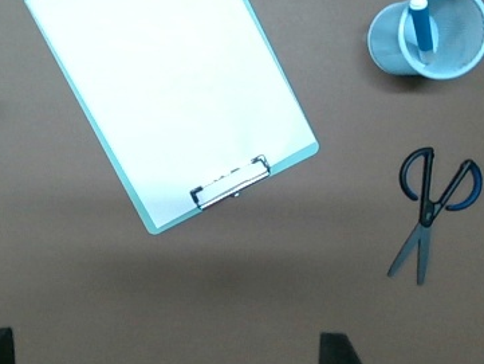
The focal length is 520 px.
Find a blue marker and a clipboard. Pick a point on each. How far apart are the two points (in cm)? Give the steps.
Blue marker: at (418, 6), depth ≈ 47.0 cm
Clipboard: at (150, 26), depth ≈ 58.3 cm
Gap across the image ≈ 25.6 cm
Depth gap = 58.3 - 47.0 = 11.3 cm
Total distance = sqrt(gap across the image^2 + depth gap^2) = sqrt(25.6^2 + 11.3^2) = 28.0 cm
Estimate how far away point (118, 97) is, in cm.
59.1
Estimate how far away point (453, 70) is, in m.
0.502
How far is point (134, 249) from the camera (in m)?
0.612
